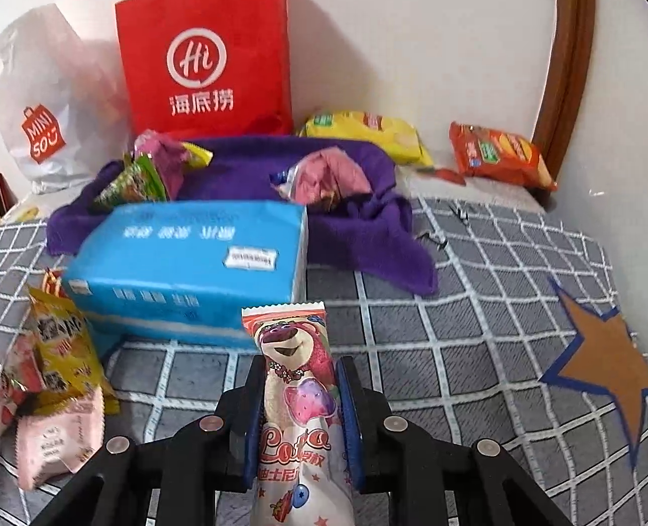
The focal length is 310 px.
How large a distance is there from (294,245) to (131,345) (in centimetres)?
12.9

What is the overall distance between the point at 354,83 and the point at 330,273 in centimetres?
35.8

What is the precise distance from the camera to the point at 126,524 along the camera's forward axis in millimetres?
38

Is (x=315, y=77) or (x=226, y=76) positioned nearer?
(x=226, y=76)

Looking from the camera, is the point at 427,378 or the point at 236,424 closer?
the point at 236,424

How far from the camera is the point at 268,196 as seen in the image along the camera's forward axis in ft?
1.019

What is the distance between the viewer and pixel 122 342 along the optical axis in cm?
17.5

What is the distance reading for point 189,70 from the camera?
1.041ft

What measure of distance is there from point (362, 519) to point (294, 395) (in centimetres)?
8.0

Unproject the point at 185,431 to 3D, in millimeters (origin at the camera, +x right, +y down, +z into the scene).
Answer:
(-36, 44, 67)

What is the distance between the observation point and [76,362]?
0.130 meters

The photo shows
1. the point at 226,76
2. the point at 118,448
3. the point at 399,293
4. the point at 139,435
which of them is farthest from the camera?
the point at 226,76

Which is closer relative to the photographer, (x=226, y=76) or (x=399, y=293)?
(x=399, y=293)

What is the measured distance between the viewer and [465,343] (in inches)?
7.41

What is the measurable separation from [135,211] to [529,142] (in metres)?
0.581

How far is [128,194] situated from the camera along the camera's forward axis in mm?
238

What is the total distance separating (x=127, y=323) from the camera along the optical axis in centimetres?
16.7

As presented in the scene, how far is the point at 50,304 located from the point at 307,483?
0.176m

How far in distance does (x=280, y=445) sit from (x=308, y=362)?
0.111ft

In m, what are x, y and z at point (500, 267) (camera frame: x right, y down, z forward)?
(0.163, 0.001, 0.252)

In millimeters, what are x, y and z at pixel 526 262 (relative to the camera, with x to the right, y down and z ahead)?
(201, -4, 261)

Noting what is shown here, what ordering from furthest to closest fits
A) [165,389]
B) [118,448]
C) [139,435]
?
[165,389]
[139,435]
[118,448]

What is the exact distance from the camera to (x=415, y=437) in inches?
2.72
